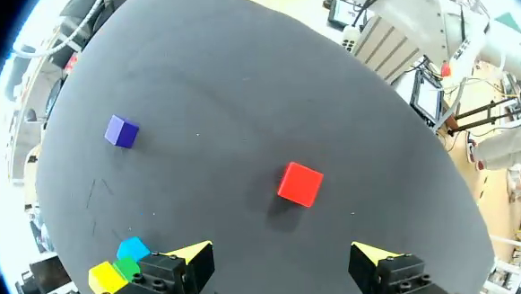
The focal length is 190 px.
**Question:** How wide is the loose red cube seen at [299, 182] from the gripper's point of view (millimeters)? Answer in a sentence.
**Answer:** The span of the loose red cube seen at [299, 182] from edge to edge is 32 millimeters.

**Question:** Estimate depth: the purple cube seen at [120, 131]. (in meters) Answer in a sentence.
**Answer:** The purple cube seen at [120, 131] is at a depth of 0.153 meters.

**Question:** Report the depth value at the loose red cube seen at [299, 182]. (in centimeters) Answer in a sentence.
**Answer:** In this image, the depth of the loose red cube seen at [299, 182] is roughly 15.7 centimeters.

